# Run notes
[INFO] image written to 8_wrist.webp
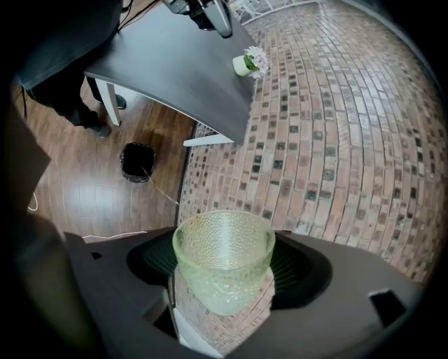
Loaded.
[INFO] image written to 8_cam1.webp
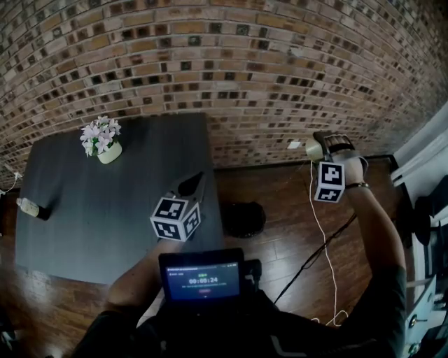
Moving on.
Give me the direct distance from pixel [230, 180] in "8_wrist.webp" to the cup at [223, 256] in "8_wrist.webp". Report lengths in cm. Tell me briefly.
60.0 cm or so.

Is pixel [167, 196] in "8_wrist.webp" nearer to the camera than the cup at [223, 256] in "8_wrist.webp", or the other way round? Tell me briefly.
Should be the cup at [223, 256] in "8_wrist.webp".

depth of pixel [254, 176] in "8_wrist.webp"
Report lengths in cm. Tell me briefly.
Estimated at 58.3 cm.

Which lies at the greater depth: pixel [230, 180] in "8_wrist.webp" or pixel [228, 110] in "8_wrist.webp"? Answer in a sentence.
The more distant is pixel [230, 180] in "8_wrist.webp".

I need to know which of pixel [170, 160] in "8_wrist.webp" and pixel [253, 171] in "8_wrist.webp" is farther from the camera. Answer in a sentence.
I'd go with pixel [170, 160] in "8_wrist.webp".

